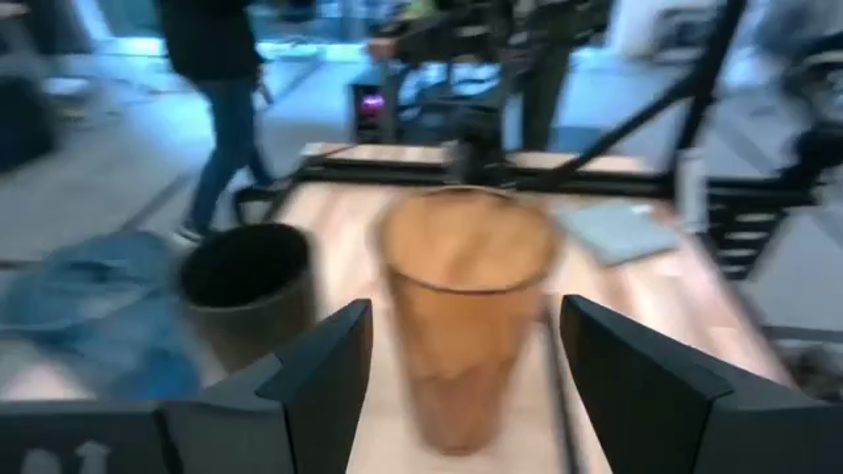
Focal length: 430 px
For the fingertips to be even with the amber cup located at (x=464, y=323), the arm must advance 98 millimetres.
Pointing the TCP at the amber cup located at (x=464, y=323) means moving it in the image down.
